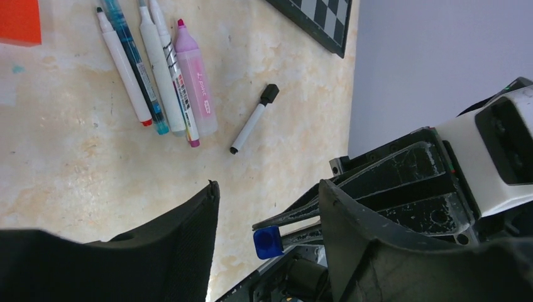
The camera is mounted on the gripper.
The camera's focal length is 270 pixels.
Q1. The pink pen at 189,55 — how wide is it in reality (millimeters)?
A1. 20 mm.

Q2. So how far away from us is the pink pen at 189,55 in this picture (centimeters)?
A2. 23.2 cm.

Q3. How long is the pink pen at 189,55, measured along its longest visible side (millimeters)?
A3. 103 mm.

